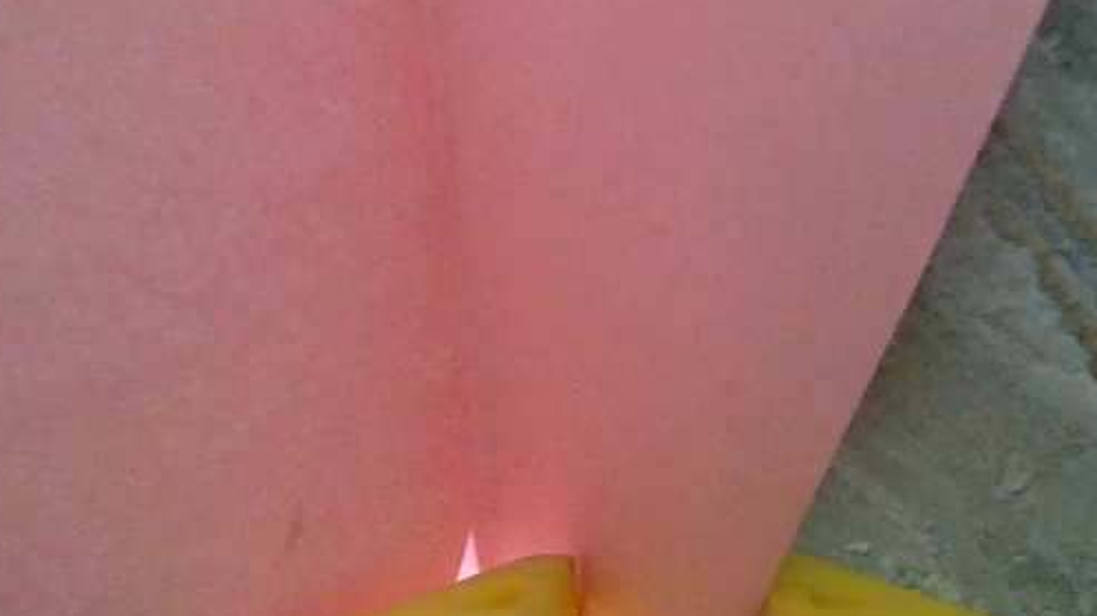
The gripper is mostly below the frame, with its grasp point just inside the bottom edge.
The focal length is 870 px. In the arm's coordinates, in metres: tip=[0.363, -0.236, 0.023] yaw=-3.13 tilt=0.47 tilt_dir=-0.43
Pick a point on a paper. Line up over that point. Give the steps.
Paper: at (594, 142)
Going straight down, the gripper lands at: (660, 600)
Error right in the picture ≈ -0.004 m
Error up in the picture ≈ 0.049 m
Picture right, in the arm's axes = (cos(yaw), sin(yaw)) = (cos(-3.13), sin(-3.13)) = (-1.000, -0.012)
Picture up, in the arm's axes = (-sin(yaw), cos(yaw)) = (0.012, -1.000)
Move = error right × picture right + error up × picture up = -0.004 × (-1.000, -0.012) + 0.049 × (0.012, -1.000) = (0.005, -0.049) m
Target = tip + move = (0.363, -0.236) + (0.005, -0.049) = (0.368, -0.285) m
Length of the move = √(0.005² + (-0.049)²) = 0.049 m
Lined up to begin with (within 0.02 m)? 0.049 ≥ 0.02, so no
